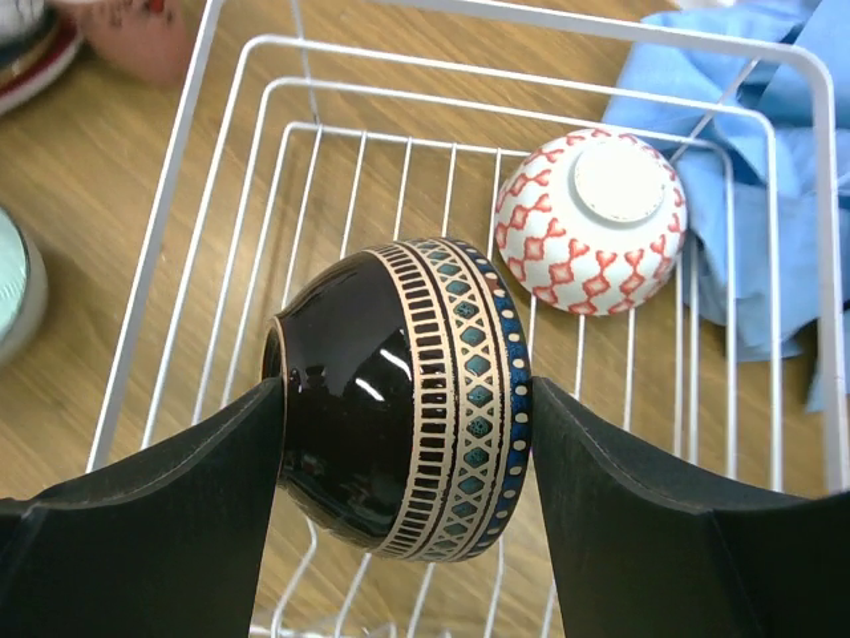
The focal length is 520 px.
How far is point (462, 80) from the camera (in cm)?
37.5
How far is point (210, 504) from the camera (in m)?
0.066
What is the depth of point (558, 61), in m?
0.382
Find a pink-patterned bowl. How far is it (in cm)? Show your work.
Pixel: (591, 223)
Opposite edges: (533, 296), (652, 149)
Apparent size = sqrt((652 - 533)^2 + (296 - 149)^2) = 189 px
Physical size ≈ 10.2 cm
Distance = focal length * physical size / apparent size = 520 * 10.2 / 189 = 28.1 cm
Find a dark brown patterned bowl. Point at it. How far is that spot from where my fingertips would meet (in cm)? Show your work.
Where the fingertips would meet: pixel (407, 391), depth ≈ 14.9 cm
Dark brown patterned bowl: pixel (399, 412), depth ≈ 13.1 cm
Ahead = object depth - fingertip depth = 13.1 - 14.9 = -1.8 cm
Right of the fingertips ≈ -0.1 cm
Down from the fingertips ≈ 0.3 cm
Total distance = sqrt(ahead^2 + right^2 + down^2) = sqrt((-1.8)^2 + (-0.1)^2 + 0.3^2) = 1.8 cm
